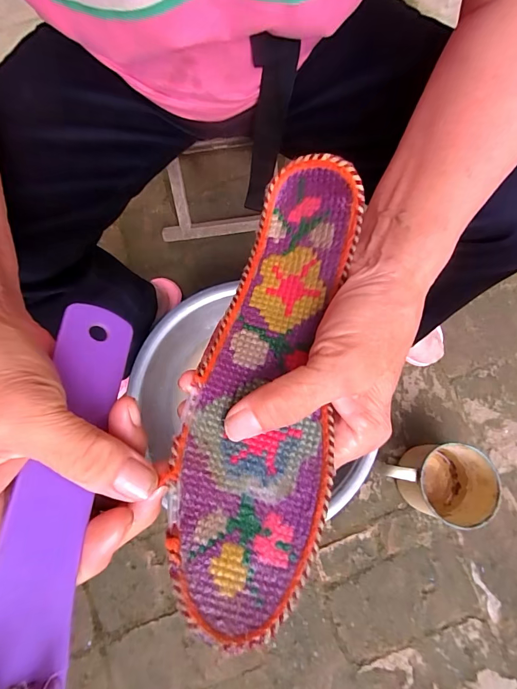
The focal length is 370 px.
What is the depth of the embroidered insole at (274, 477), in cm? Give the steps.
Opposite edges: (329, 153), (209, 640)
Actual size ≈ 24.6 cm
Apparent size = √((329 - 209)² + (640 - 153)²) = 502 px
Distance from the camera = focal length × actual size / apparent size = 370 × 24.6 / 502 = 18.1 cm
